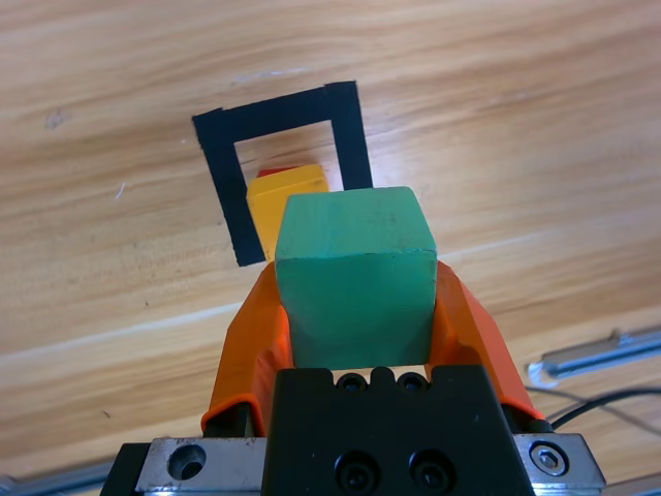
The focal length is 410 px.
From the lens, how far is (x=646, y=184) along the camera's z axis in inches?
11.64

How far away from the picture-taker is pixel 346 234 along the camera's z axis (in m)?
0.11

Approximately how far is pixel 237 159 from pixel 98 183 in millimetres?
88

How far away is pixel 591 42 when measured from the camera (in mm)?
254

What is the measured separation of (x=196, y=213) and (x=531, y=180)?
232 millimetres

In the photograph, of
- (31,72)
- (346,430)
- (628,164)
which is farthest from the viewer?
(628,164)

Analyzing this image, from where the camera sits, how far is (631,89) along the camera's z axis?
0.27 metres

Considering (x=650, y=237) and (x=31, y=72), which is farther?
(x=650, y=237)

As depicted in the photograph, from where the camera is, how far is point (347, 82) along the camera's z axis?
248 mm

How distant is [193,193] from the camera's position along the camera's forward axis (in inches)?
10.37

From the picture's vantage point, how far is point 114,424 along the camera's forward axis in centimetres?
32.5

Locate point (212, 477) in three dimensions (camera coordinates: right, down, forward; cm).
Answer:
(-2.1, 4.0, 7.1)

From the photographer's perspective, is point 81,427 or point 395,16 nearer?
point 395,16

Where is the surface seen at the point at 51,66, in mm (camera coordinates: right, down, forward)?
(-158, -105, 228)

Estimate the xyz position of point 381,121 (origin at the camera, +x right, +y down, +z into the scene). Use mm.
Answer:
(33, -83, 259)

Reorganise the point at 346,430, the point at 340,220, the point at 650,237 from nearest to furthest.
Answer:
1. the point at 346,430
2. the point at 340,220
3. the point at 650,237

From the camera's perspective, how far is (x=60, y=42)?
224 mm

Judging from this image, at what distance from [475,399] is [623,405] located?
0.41 metres

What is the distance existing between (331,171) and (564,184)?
6.63 inches

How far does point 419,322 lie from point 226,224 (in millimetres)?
188

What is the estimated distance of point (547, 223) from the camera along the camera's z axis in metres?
0.30

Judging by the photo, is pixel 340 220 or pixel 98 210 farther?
pixel 98 210

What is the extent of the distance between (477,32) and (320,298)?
21.9cm
